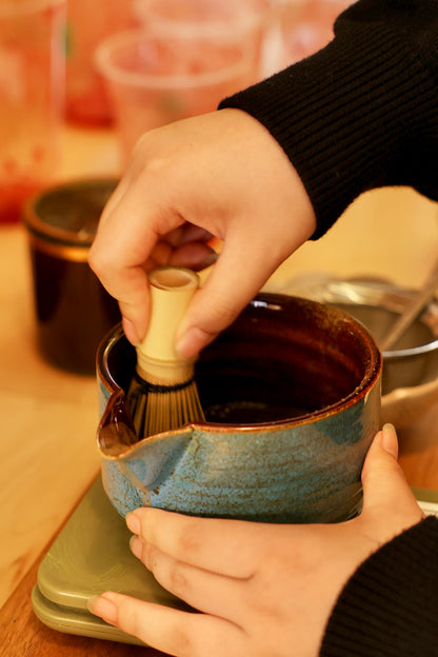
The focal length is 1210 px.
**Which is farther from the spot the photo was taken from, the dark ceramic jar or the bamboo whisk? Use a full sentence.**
As for the dark ceramic jar and the bamboo whisk, the farther away is the dark ceramic jar.

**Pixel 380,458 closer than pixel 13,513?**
Yes.

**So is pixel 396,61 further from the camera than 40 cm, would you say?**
Yes.

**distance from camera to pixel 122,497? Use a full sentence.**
Judging by eye, pixel 122,497 is 51.2 cm from the camera.

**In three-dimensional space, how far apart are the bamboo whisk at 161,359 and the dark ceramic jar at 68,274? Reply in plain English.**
Straight-line distance, the bamboo whisk at 161,359 to the dark ceramic jar at 68,274: 17.4 cm.

